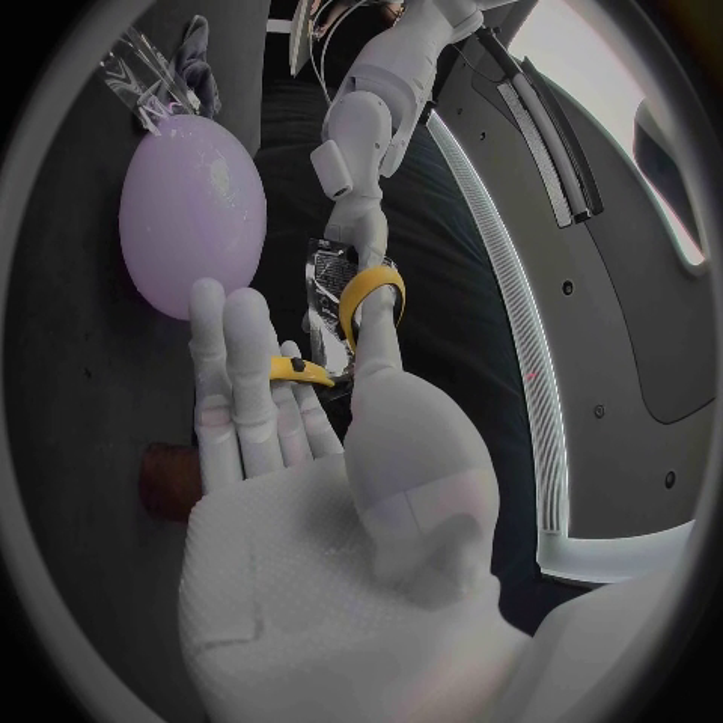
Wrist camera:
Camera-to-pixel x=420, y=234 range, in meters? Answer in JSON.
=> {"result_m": 1.090}
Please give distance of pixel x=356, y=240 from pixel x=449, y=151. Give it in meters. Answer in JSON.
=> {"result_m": 2.319}
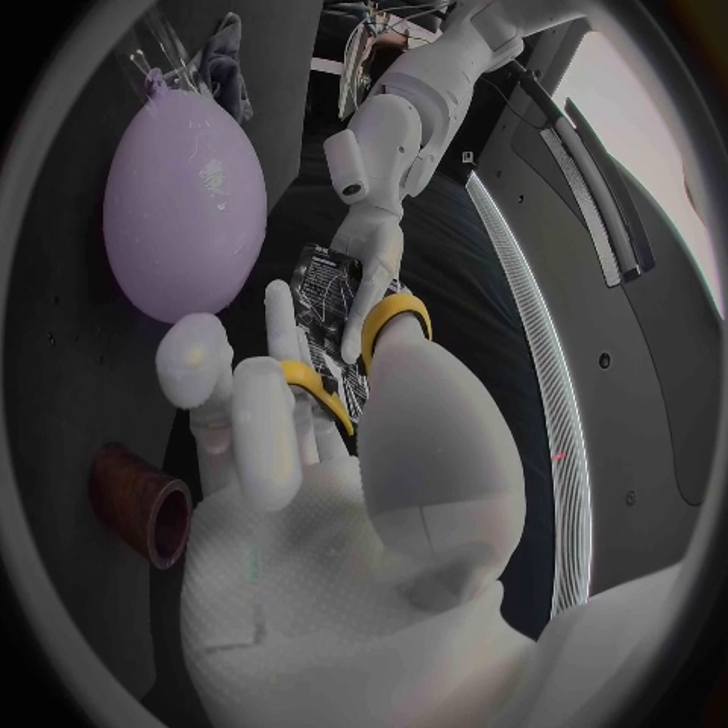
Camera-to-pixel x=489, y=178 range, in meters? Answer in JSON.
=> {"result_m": 1.648}
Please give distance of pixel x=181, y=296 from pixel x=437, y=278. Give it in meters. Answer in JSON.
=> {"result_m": 1.160}
